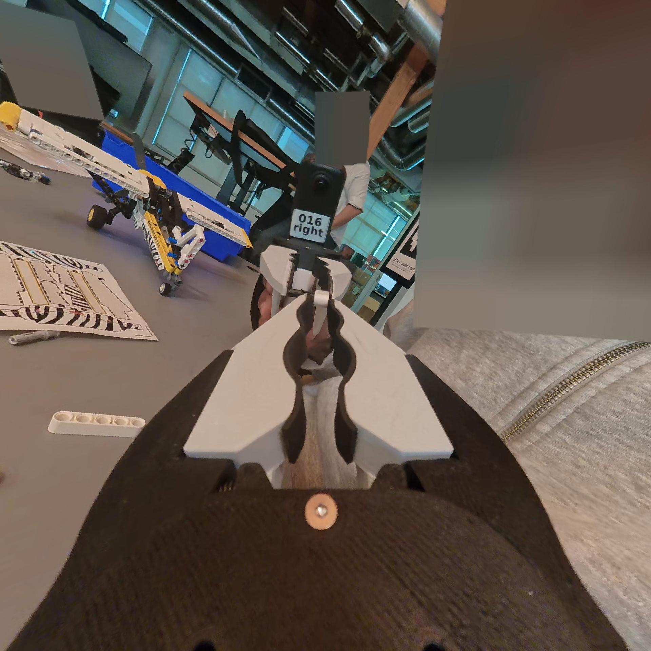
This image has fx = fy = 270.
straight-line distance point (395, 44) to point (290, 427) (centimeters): 352.4
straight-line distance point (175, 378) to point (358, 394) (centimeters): 18.5
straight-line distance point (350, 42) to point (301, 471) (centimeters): 459.9
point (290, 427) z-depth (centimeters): 7.0
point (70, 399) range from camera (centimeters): 15.2
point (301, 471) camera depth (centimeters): 20.0
